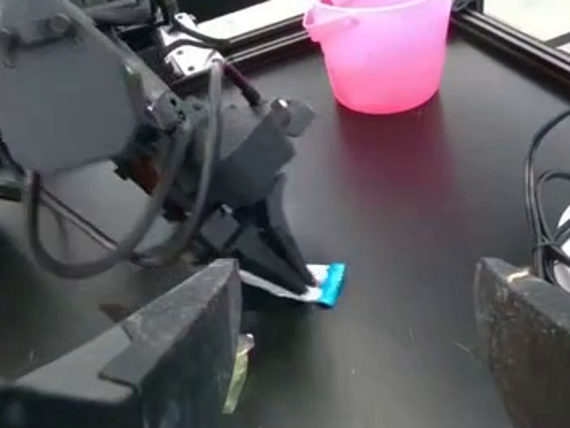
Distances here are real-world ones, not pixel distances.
* **dist point x=365, y=218 to point x=381, y=268:** 5 centimetres
* **Euclidean point x=541, y=247–point x=86, y=54:** 27 centimetres
* **point x=194, y=425 depth (from camera):** 8 centimetres
